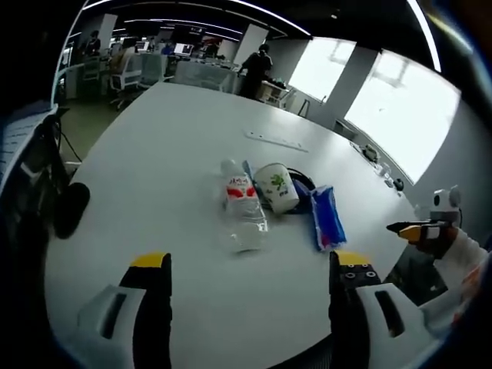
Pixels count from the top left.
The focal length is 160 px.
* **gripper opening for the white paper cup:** 0.06 m
